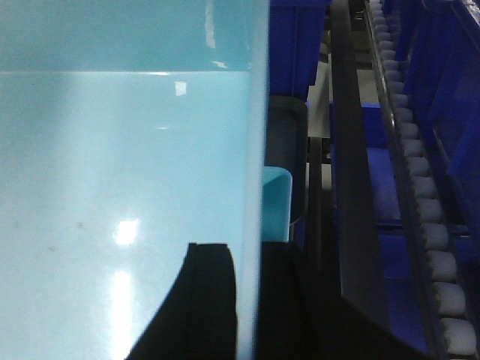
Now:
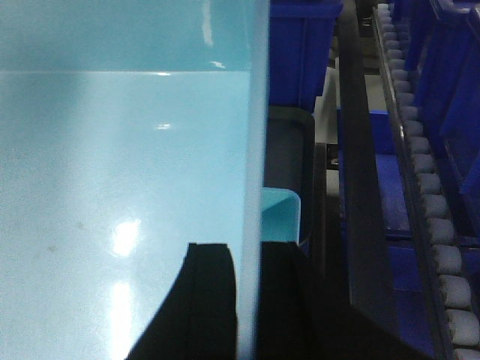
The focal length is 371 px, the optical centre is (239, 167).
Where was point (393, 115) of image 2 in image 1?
[384, 103]
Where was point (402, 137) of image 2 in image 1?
[392, 124]
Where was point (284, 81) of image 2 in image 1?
[278, 70]
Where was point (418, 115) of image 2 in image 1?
[408, 102]
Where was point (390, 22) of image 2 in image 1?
[381, 14]
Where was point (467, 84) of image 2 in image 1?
[452, 69]
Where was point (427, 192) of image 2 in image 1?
[416, 174]
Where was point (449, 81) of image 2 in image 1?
[436, 67]
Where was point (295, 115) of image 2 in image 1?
[289, 103]
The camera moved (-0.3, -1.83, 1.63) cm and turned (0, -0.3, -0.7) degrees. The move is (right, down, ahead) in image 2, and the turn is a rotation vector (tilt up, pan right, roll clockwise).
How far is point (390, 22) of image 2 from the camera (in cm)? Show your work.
Match in image 1: (381, 14)
Lens distortion: small
Without the rotation = (381, 14) rotated by (0, 0.3, 0.7) degrees = (385, 15)
Shift in y = 15 - 22 = -7 px, too small to triangulate
Estimated depth ≈ 76.5 cm
